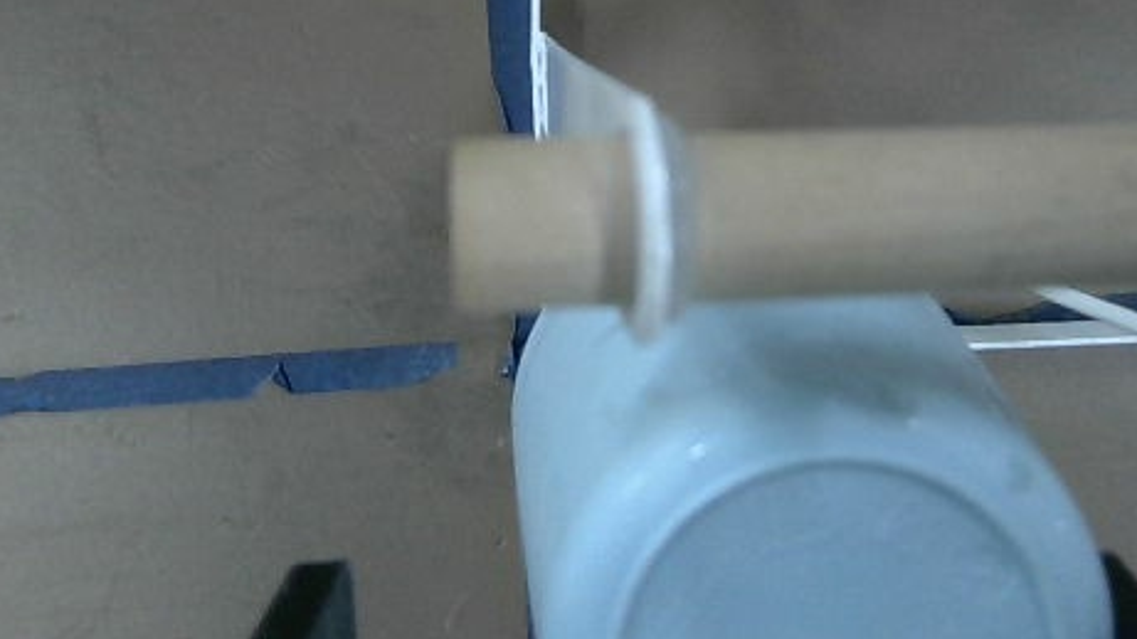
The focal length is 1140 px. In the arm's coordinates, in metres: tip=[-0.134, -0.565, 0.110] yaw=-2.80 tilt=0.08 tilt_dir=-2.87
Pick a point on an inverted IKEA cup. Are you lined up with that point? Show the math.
Inverted IKEA cup: at (820, 563)
Where the gripper would land: (628, 374)
Gap right in the picture ~ 0.003 m
Gap up in the picture ~ 0.029 m (measured parallel to the ground, though from here the point appears below the landing spot)
Picture right, in the arm's axes = (cos(yaw), sin(yaw)) = (cos(-2.80), sin(-2.80)) = (-0.942, -0.335)
Picture up, in the arm's axes = (-sin(yaw), cos(yaw)) = (0.335, -0.942)
Move = gap right * picture right + gap up * picture up = 0.003 * (-0.942, -0.335) + 0.029 * (0.335, -0.942) = (0.007, -0.028) m
Target = tip + move = (-0.134, -0.565) + (0.007, -0.028) = (-0.127, -0.593) m
Length of the move = sqrt(0.007**2 + (-0.028)**2) = 0.029 m
Lined up (within 0.02 m)? 0.029 >= 0.02, so no
